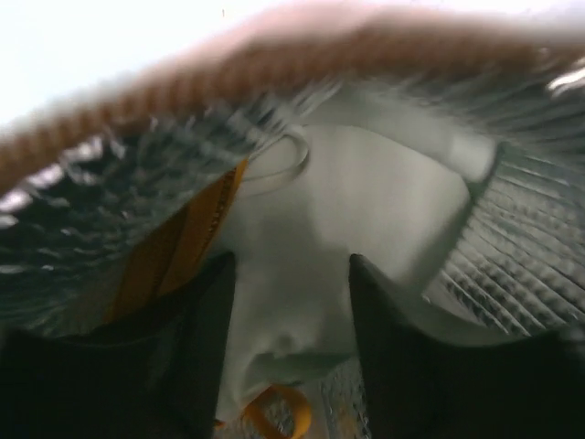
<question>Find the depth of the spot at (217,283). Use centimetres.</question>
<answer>about 11.6 cm</answer>
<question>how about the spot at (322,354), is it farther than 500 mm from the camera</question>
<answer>no</answer>
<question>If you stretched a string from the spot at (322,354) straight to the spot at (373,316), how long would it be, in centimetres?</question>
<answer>about 9.3 cm</answer>
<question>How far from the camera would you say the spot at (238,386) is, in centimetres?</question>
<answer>about 18.1 cm</answer>
